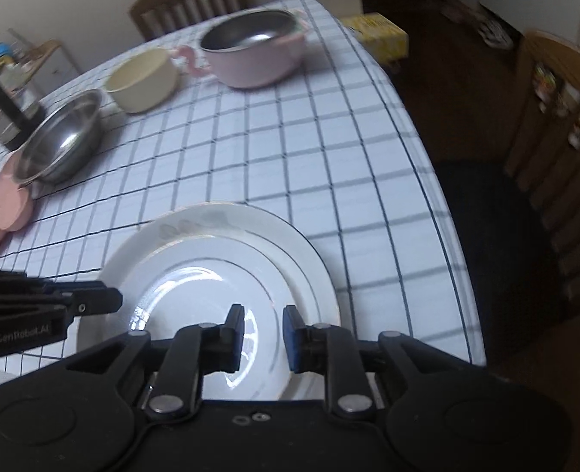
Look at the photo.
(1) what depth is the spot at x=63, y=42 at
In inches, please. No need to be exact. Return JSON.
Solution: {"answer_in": 38}
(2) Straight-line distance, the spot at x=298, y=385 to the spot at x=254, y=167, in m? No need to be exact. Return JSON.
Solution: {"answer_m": 0.21}
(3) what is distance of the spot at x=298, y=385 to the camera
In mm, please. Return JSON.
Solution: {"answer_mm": 184}
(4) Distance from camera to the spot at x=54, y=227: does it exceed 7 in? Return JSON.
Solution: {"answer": true}
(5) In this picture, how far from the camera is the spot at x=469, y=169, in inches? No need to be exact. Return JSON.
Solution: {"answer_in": 25}
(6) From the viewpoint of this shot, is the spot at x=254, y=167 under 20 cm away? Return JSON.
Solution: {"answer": false}
